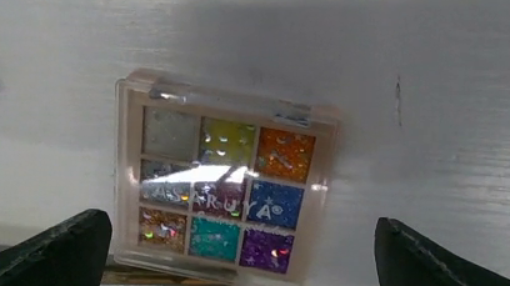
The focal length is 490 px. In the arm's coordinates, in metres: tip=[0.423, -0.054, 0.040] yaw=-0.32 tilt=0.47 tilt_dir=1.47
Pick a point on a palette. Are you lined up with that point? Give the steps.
Palette: pixel (224, 171)
Going straight down, the gripper lands at: (248, 193)
Gap right in the picture ≈ -0.009 m
Gap up in the picture ≈ 0.008 m
Picture right, in the arm's axes = (cos(yaw), sin(yaw)) = (cos(-0.32), sin(-0.32)) = (0.949, -0.315)
Picture up, in the arm's axes = (-sin(yaw), cos(yaw)) = (0.315, 0.949)
Move = gap right × picture right + gap up × picture up = -0.009 × (0.949, -0.315) + 0.008 × (0.315, 0.949) = (-0.006, 0.010) m
Goal = tip + move = (0.423, -0.054) + (-0.006, 0.010) = (0.417, -0.044) m
Distance to move = √((-0.006)² + 0.010²) = 0.012 m
Lined up (within 0.02 m)? 0.012 < 0.02, so yes
